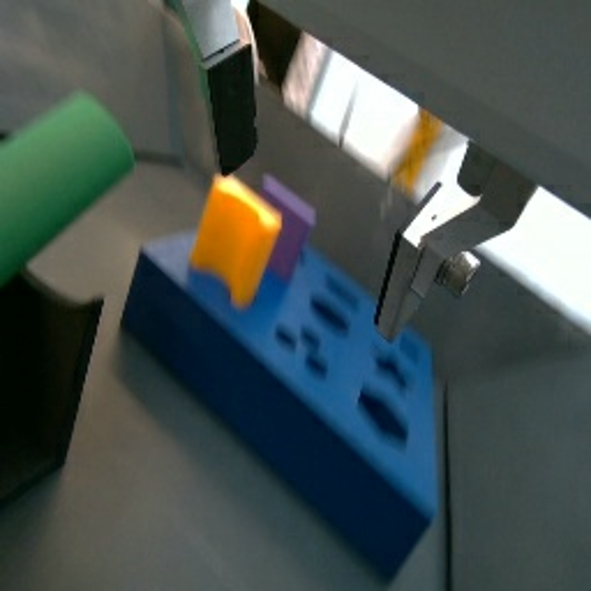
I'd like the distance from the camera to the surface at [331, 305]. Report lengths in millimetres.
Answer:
Along the camera's viewing axis, the surface at [331, 305] is 355 mm out.
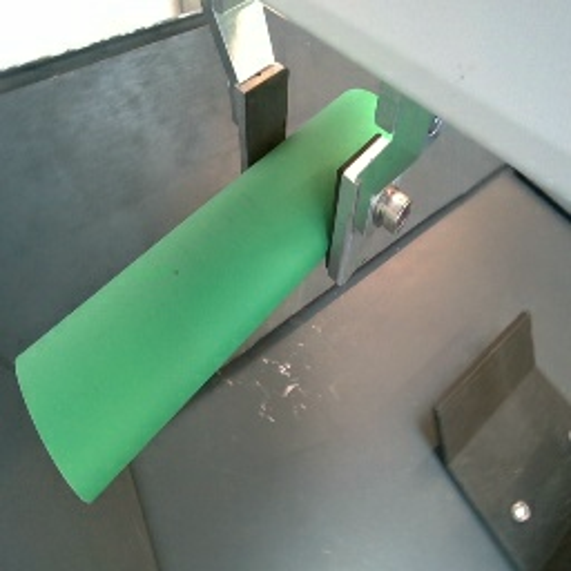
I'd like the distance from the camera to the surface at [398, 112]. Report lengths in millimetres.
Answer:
Along the camera's viewing axis, the surface at [398, 112] is 107 mm out.
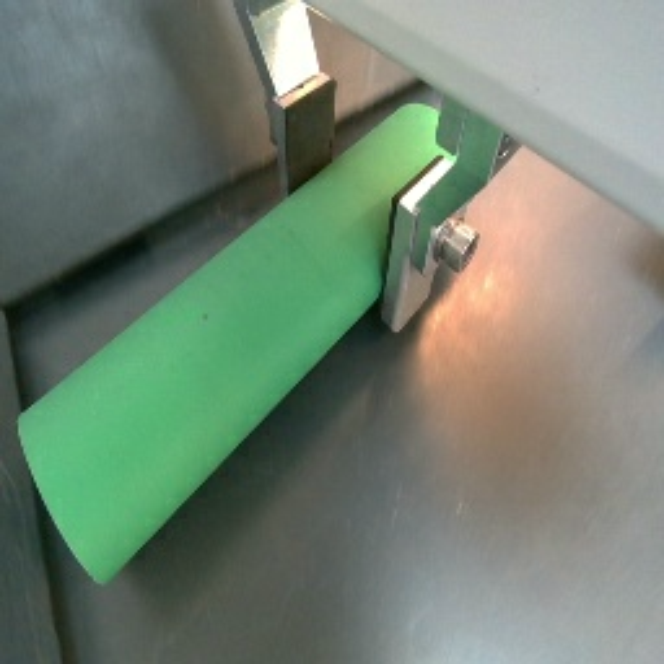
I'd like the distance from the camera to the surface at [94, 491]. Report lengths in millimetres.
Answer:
Along the camera's viewing axis, the surface at [94, 491] is 98 mm out.
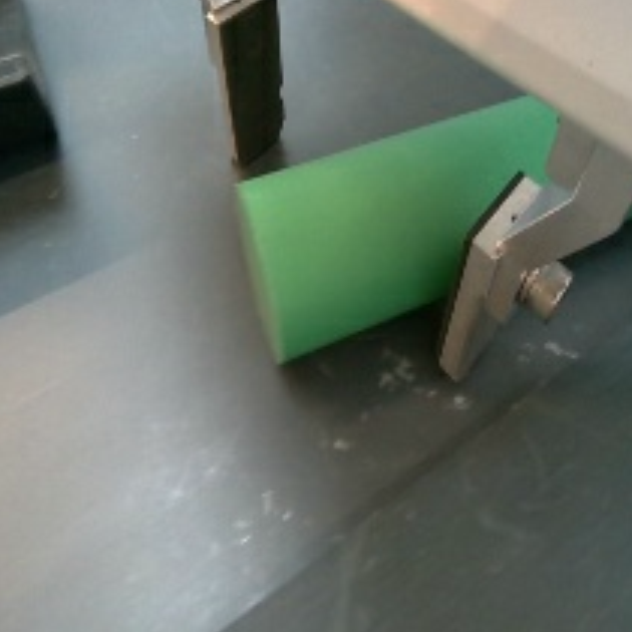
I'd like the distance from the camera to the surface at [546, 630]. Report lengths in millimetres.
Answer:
Along the camera's viewing axis, the surface at [546, 630] is 70 mm out.
